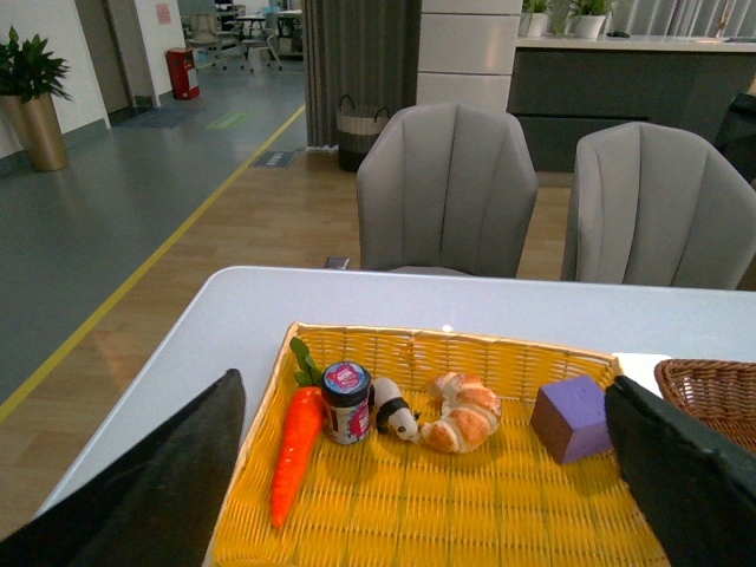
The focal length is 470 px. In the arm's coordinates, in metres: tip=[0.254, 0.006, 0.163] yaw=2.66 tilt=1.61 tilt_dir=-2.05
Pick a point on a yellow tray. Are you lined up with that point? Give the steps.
Yellow tray: at (473, 520)
Going straight down, the gripper lands: below the image
Error right in the image: about 0.089 m
Error up in the image: about 0.201 m
Image right, in the arm's axes = (cos(yaw), sin(yaw)) = (cos(2.66), sin(2.66)) = (-0.886, 0.463)
Image up, in the arm's axes = (-sin(yaw), cos(yaw)) = (-0.463, -0.886)
Move = error right * image right + error up * image up = 0.089 * (-0.886, 0.463) + 0.201 * (-0.463, -0.886) = (-0.172, -0.137) m
New position = tip + move = (0.254, 0.006) + (-0.172, -0.137) = (0.082, -0.131) m
Length of the move = sqrt((-0.172)^2 + (-0.137)^2) = 0.220 m
Lined up (within 0.02 m)? 0.220 >= 0.02, so no
